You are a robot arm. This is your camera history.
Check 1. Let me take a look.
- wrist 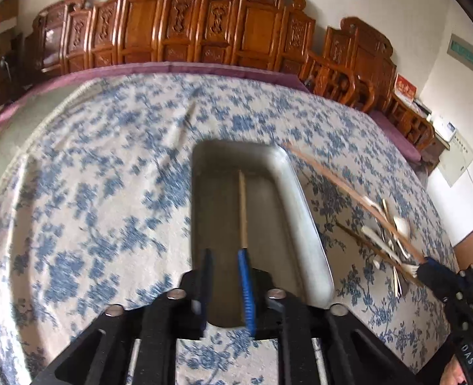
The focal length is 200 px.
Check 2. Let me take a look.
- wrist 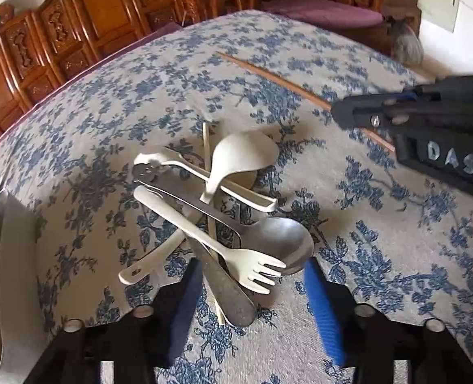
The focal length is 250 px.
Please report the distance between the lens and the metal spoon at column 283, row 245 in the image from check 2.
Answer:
About 16.1 cm.
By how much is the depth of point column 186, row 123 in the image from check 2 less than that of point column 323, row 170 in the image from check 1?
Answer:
7.2 cm.
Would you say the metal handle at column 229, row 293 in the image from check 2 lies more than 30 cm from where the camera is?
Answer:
No.
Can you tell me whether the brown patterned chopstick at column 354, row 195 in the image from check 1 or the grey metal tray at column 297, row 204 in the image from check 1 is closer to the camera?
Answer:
The grey metal tray.
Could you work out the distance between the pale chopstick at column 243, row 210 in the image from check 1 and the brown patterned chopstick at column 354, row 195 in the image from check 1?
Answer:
About 21.2 cm.
